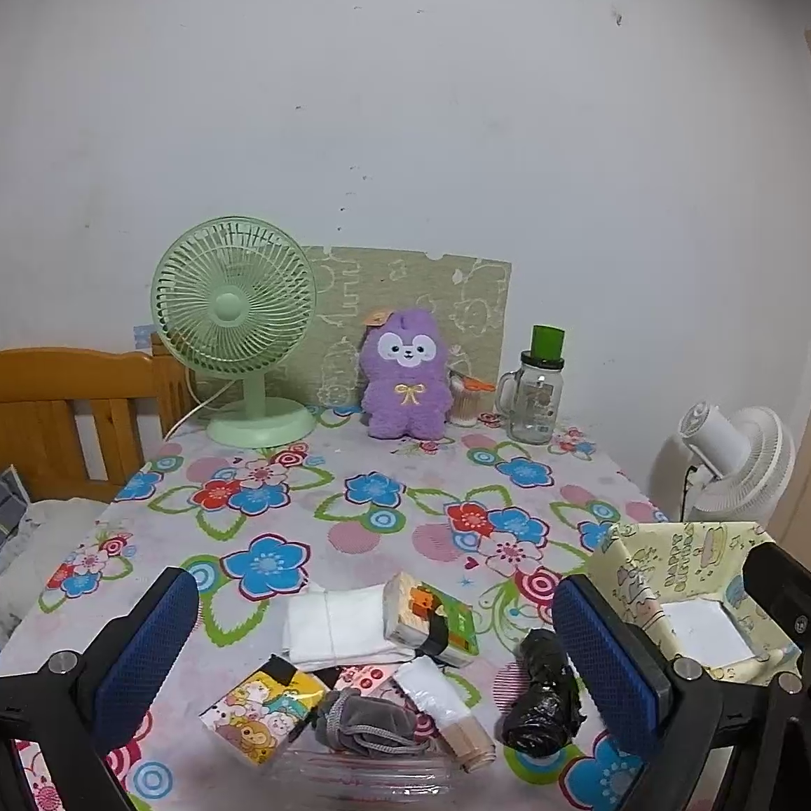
If the gripper fingers can only open to 3 in, is the purple plush toy narrow enough to fit between them? True or false? Answer: False.
which direction does the purple plush toy need to be dragged to reach the pale green fan, right or left? Answer: Left.
